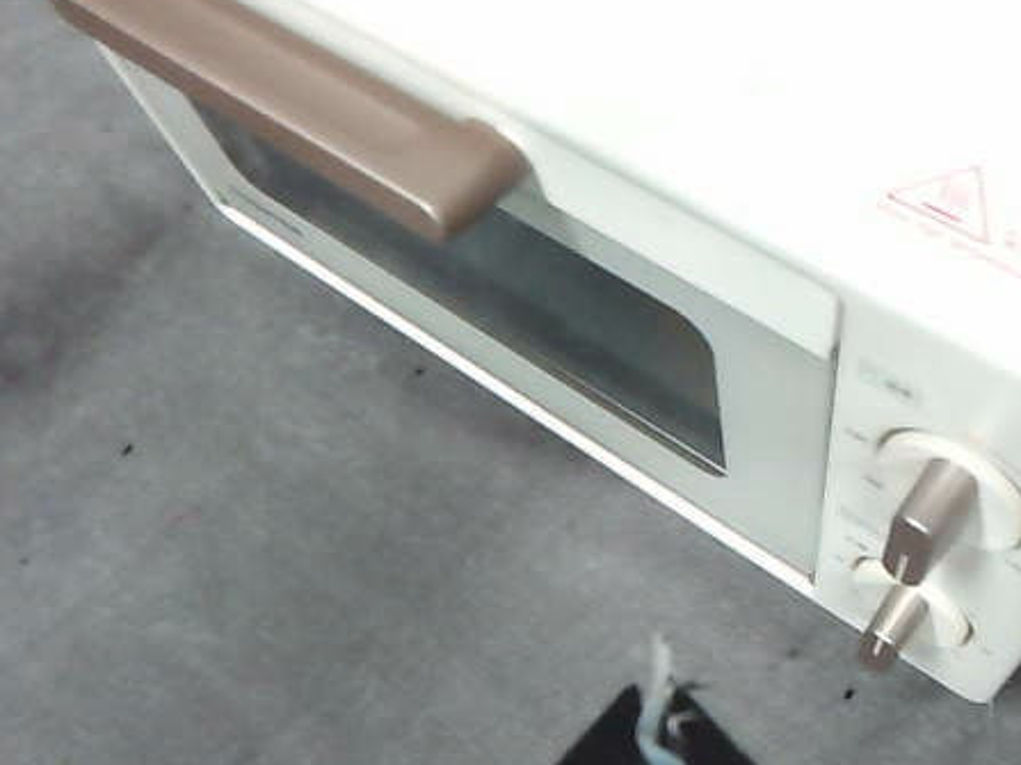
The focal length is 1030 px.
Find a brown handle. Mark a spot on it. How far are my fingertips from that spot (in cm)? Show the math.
Where the fingertips would meet: pixel (656, 711), depth ≈ 13.4 cm
Brown handle: pixel (286, 103), depth ≈ 22.5 cm
Ahead = object depth - fingertip depth = 22.5 - 13.4 = 9.1 cm
Right of the fingertips ≈ -8.1 cm
Down from the fingertips ≈ -11.5 cm
Distance = √(ahead² + right² + down²) = √(9.1² + (-8.1)² + (-11.5)²) = 16.8 cm
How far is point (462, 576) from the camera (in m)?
0.38
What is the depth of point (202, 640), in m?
0.38
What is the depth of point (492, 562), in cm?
38.5
